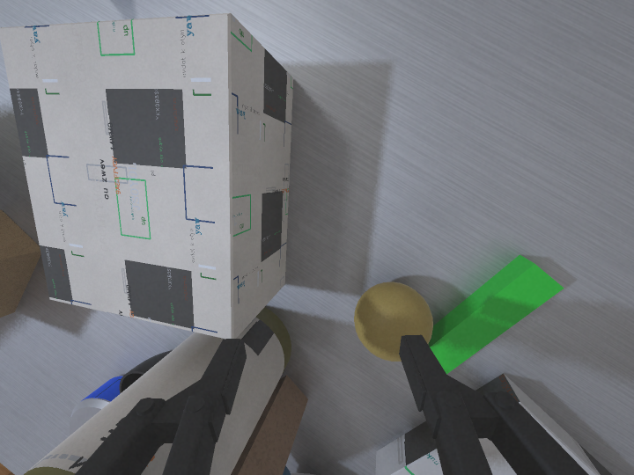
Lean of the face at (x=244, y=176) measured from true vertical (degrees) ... 0°
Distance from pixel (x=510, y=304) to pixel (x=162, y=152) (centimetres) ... 18.1 cm
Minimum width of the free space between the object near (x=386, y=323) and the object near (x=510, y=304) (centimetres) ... 0.7 cm
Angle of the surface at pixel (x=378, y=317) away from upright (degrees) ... 53°
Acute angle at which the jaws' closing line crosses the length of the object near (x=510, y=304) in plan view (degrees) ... 50°
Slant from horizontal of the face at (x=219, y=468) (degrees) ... 90°
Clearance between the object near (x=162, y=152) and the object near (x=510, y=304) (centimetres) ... 9.2 cm
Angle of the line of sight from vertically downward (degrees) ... 19°
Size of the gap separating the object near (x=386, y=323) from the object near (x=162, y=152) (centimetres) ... 5.1 cm
